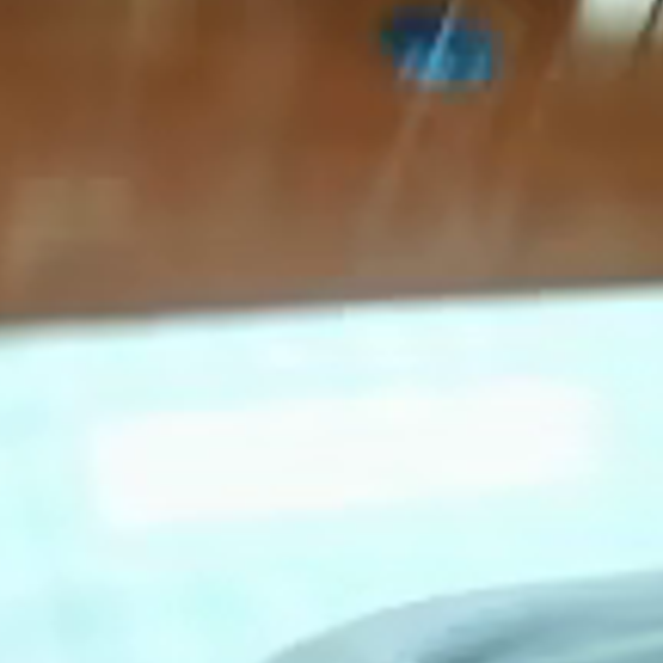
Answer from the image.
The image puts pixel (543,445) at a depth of 101.8cm.
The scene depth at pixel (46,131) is 112.0cm.
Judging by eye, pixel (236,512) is 90.7cm from the camera.
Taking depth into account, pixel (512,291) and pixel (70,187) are 33.6cm apart.
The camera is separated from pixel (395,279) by 110.7cm.
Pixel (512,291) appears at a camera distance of 113.4cm.
